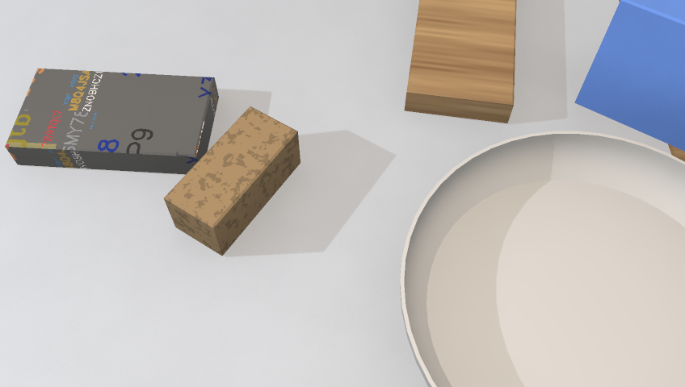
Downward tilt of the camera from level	57°
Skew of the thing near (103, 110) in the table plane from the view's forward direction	87°
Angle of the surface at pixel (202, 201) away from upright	90°
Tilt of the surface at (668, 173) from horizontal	72°
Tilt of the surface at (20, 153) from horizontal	90°
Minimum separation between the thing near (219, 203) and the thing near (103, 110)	7 millimeters
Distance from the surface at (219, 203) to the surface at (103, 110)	75 millimeters
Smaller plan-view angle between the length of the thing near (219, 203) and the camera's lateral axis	57°
